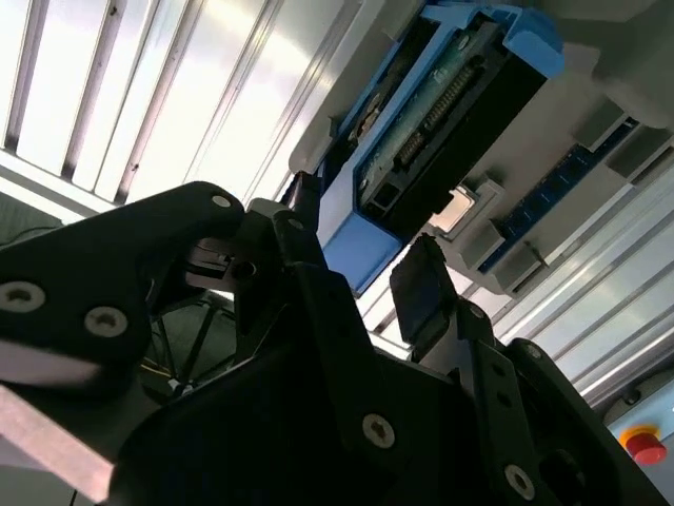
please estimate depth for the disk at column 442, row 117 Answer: 12.7 cm.
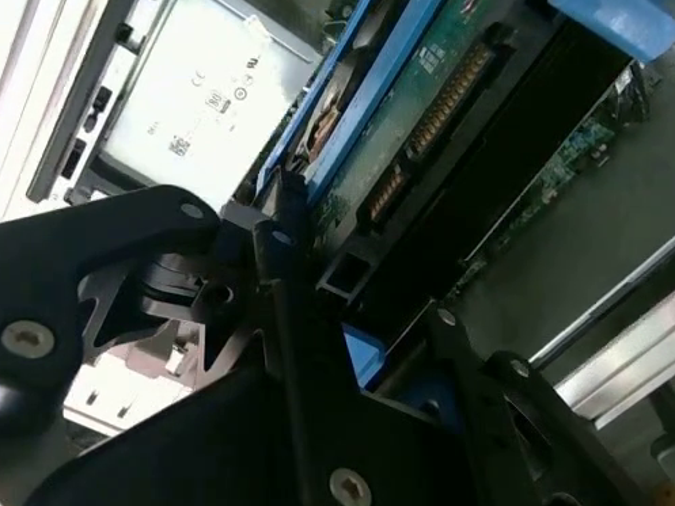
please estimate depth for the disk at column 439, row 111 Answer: 10.8 cm.
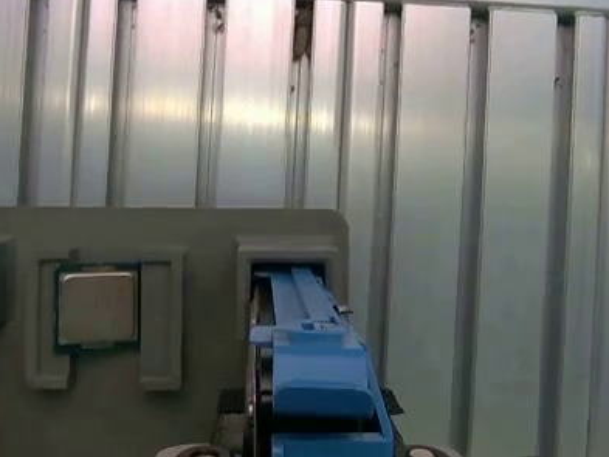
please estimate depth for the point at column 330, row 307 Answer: 16.9 cm.
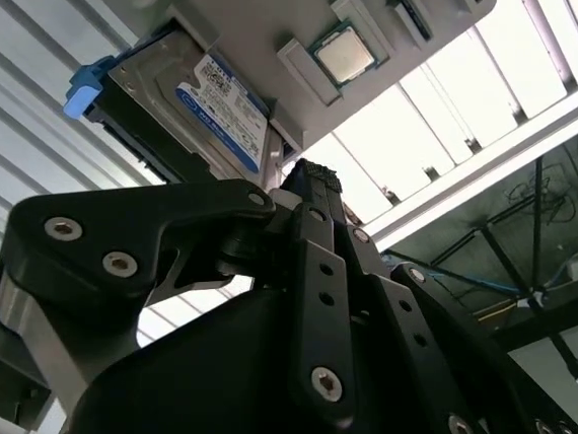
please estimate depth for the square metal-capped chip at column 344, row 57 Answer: 28.0 cm.
